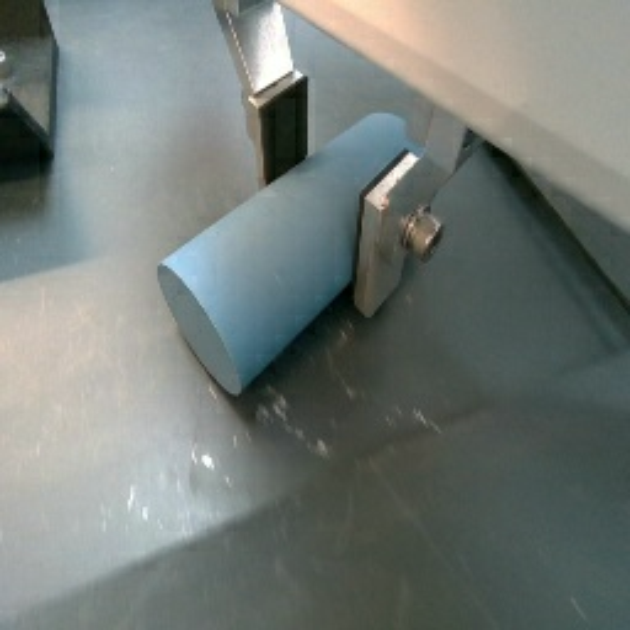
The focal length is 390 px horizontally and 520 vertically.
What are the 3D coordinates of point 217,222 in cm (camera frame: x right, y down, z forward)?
(-3.0, -2.3, 12.6)

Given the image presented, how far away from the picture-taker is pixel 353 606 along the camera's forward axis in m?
0.069

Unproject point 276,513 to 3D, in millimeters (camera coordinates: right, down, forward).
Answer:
(-8, 37, 94)

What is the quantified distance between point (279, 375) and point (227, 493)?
0.033m

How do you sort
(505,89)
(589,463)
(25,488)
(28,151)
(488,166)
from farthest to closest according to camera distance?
(488,166) > (28,151) > (25,488) > (589,463) > (505,89)

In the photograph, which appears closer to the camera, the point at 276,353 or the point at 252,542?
the point at 252,542

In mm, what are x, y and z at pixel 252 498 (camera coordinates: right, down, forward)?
(-16, 40, 110)

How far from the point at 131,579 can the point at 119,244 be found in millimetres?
98

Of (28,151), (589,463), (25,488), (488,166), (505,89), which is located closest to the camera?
(505,89)

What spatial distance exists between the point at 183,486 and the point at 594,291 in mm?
167

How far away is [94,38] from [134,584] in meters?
0.232

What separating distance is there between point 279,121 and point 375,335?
0.068 metres

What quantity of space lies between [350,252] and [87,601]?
0.102m

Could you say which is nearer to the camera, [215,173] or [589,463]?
[589,463]

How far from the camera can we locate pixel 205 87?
20.6cm

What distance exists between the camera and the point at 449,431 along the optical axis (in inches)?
4.27

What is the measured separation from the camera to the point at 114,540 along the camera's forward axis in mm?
102

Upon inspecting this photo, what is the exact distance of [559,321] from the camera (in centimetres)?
14.8

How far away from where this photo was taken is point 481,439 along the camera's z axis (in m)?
0.103

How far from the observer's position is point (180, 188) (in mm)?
168

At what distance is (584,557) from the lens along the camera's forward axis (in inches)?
2.64

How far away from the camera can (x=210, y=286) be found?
4.35 inches

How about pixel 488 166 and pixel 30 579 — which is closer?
pixel 30 579
